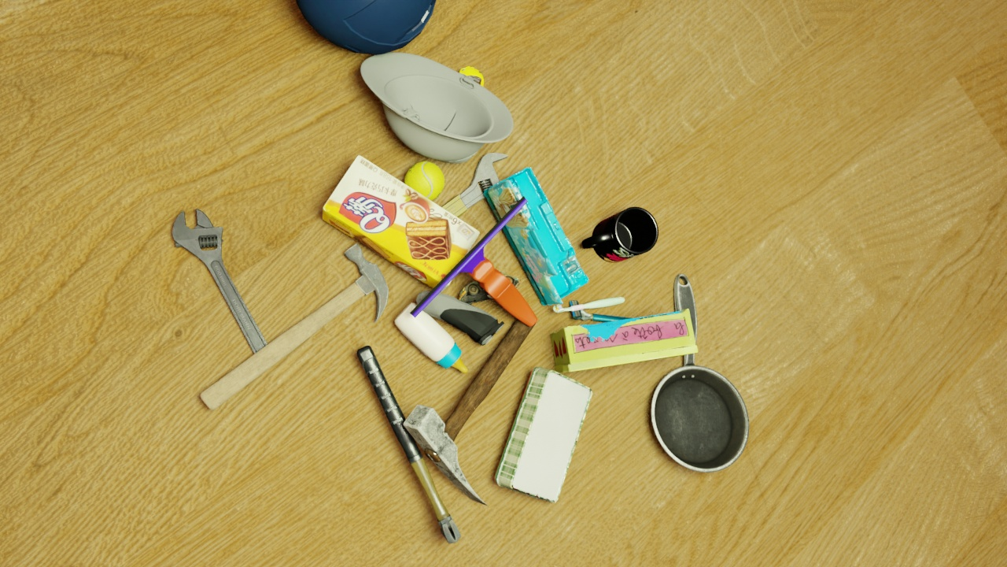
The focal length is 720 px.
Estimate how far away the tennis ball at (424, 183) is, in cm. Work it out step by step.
Endpoints: (410, 167), (443, 189)
Physical size ≈ 6.5 cm
Size in the image = sqrt((443 - 410)^2 + (189 - 167)^2) = 40 px
Depth = focal length * physical size / size in the image = 720 * 6.5 / 40 = 117.0 cm
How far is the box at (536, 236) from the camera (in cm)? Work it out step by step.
Endpoints: (499, 181), (563, 302)
Physical size ≈ 22.8 cm
Size in the image = sqrt((563 - 499)^2 + (302 - 181)^2) = 137 px
Depth = focal length * physical size / size in the image = 720 * 22.8 / 137 = 119.8 cm
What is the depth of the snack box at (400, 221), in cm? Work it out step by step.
Endpoints: (337, 184), (459, 262)
Physical size ≈ 23.1 cm
Size in the image = sqrt((459 - 337)^2 + (262 - 184)^2) = 145 px
Depth = focal length * physical size / size in the image = 720 * 23.1 / 145 = 114.7 cm
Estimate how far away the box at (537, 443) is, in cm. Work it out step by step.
Endpoints: (563, 375), (524, 493)
Physical size ≈ 20.6 cm
Size in the image = sqrt((563 - 524)^2 + (493 - 375)^2) = 124 px
Depth = focal length * physical size / size in the image = 720 * 20.6 / 124 = 119.6 cm
